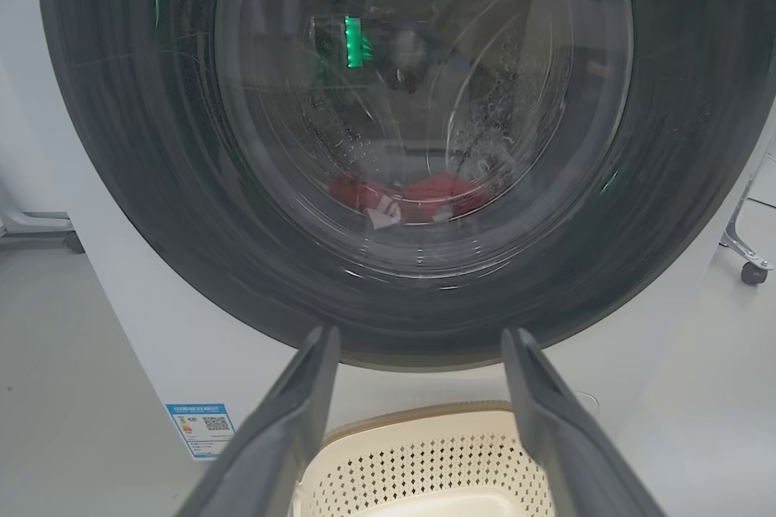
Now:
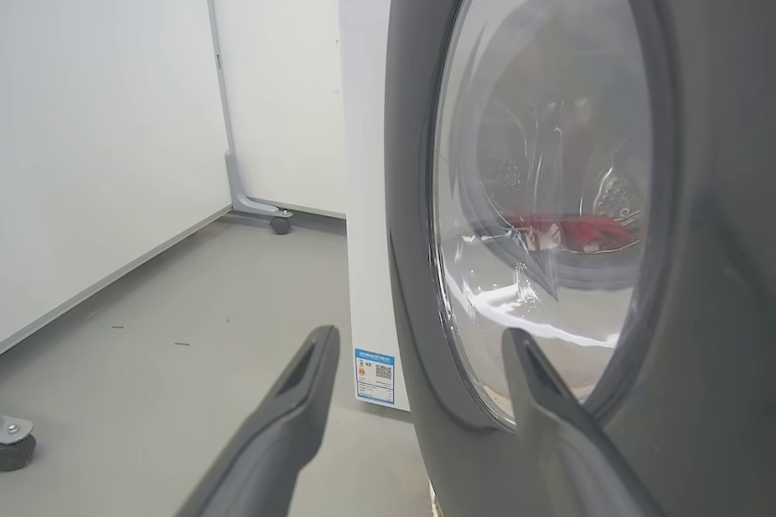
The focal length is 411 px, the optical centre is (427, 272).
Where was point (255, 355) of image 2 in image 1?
[50, 431]
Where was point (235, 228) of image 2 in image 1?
[18, 255]
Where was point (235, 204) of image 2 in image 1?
[7, 224]
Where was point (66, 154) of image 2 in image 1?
out of view
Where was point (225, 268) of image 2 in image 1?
[4, 315]
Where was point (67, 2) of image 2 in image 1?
out of view
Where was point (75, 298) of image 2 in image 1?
out of view
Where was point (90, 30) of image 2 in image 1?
out of view
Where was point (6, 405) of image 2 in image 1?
out of view
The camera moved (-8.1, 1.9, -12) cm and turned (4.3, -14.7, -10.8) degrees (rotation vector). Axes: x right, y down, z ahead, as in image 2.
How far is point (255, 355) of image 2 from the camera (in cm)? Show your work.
In image 1: (50, 431)
Lens distortion: too large to triangulate
Estimated depth: about 77.2 cm
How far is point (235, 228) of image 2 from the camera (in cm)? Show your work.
In image 1: (18, 255)
Lens distortion: too large to triangulate
Estimated depth: about 122.0 cm
